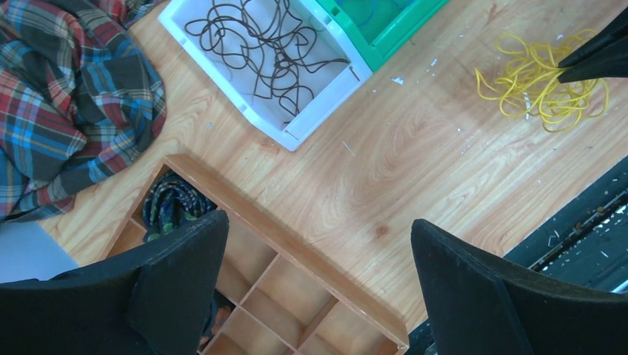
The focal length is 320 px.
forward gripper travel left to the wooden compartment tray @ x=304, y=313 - 48 mm
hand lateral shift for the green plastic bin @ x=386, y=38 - right 62 mm
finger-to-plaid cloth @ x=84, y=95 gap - 404 mm
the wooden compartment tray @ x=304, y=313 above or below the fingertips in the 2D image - below
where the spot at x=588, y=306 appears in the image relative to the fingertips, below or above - below
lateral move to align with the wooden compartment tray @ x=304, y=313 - left 20 mm
